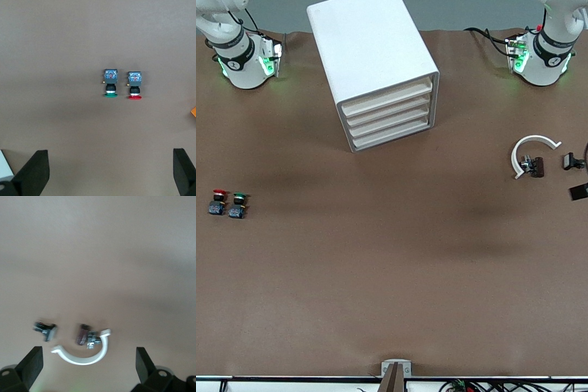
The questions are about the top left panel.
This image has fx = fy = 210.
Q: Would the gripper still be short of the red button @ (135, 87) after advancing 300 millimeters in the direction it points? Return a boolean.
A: True
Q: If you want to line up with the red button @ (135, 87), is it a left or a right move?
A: Right.
